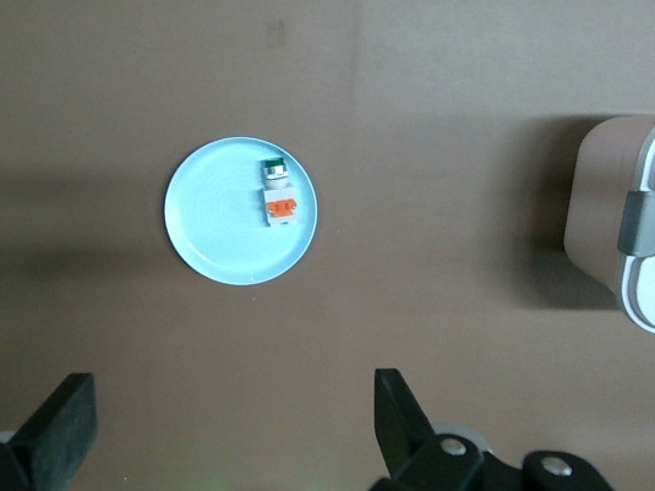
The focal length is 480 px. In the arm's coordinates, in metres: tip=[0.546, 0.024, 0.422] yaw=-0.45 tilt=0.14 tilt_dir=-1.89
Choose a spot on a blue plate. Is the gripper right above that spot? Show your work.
Blue plate: pixel (220, 233)
Where the gripper would land: (252, 176)
Error right in the image ≈ -0.041 m
Error up in the image ≈ -0.069 m
Image right, in the arm's axes = (cos(yaw), sin(yaw)) = (cos(-0.45), sin(-0.45)) = (0.900, -0.435)
Image up, in the arm's axes = (-sin(yaw), cos(yaw)) = (0.435, 0.900)
Move = error right × image right + error up × image up = -0.041 × (0.900, -0.435) + (-0.069) × (0.435, 0.900) = (-0.067, -0.044) m
New position = tip + move = (0.546, 0.024) + (-0.067, -0.044) = (0.479, -0.020) m
Distance to move = √((-0.067)² + (-0.044)²) = 0.080 m
Lined up (within 0.02 m)? 0.080 ≥ 0.02, so no
